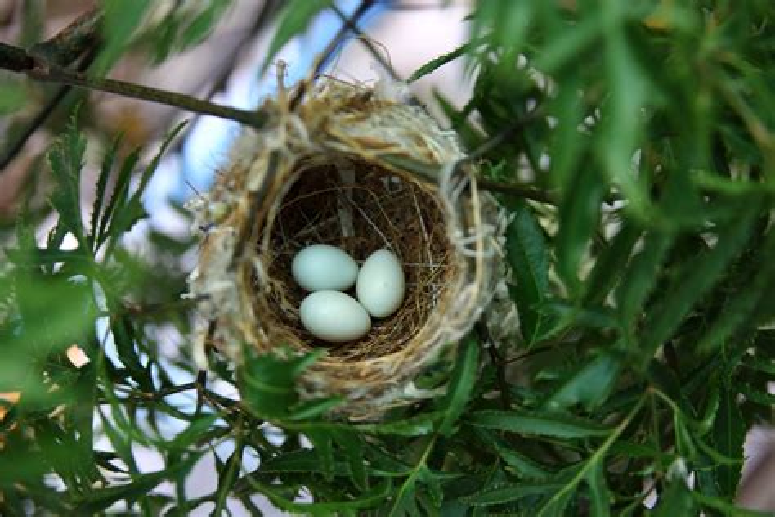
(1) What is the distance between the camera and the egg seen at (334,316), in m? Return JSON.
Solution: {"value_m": 0.361}
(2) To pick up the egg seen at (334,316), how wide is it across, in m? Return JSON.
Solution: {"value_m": 0.011}
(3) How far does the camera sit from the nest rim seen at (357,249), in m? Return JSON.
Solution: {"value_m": 0.396}
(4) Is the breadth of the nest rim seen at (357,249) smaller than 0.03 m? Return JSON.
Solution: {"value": false}
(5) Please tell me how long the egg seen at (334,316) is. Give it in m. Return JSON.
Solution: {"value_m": 0.017}
